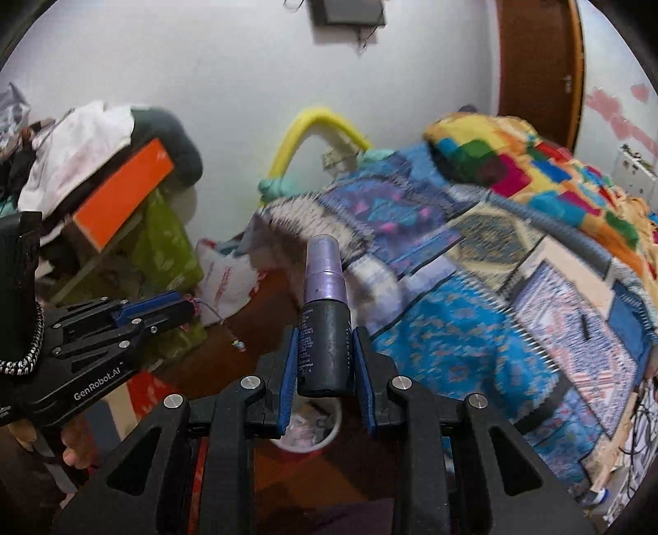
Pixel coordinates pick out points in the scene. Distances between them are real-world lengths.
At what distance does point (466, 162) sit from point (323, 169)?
2.516 ft

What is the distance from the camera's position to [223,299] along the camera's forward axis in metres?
0.877

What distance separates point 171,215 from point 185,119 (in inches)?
17.62

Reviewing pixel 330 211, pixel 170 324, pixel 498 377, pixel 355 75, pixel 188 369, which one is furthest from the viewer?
pixel 355 75

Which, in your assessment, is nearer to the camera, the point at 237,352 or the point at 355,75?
the point at 237,352

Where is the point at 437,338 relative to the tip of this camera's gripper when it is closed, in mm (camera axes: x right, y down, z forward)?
(155, 52, 179)

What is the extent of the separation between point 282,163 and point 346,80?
544mm

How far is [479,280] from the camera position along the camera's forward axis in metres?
0.340

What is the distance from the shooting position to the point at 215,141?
2.735 ft

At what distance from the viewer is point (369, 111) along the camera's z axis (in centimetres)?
115.2

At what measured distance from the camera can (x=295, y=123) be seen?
0.971 meters

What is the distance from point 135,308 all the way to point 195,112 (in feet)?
2.936

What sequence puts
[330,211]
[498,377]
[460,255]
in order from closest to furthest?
[498,377] < [460,255] < [330,211]

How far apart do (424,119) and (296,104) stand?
1.007 meters

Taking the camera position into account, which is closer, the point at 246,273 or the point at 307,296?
the point at 307,296

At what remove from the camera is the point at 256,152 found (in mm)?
964

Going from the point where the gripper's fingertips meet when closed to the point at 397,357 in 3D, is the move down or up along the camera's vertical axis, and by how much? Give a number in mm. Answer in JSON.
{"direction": "down", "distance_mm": 84}

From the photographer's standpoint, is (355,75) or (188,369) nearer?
(188,369)

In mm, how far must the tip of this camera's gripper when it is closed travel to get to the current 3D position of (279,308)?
814

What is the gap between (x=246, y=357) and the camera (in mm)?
807

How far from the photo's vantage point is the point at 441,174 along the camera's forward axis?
2.285 feet

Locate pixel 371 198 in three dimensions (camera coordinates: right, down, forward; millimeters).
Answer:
(97, -141, 468)

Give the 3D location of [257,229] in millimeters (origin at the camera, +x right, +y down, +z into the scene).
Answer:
(-143, -96, 550)

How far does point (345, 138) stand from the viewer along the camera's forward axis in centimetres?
116.8

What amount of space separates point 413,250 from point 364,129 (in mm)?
1099

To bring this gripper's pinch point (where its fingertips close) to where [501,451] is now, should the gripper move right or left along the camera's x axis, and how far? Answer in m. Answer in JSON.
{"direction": "right", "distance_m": 0.051}

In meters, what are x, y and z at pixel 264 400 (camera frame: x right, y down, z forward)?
(-0.018, 0.041, 0.072)
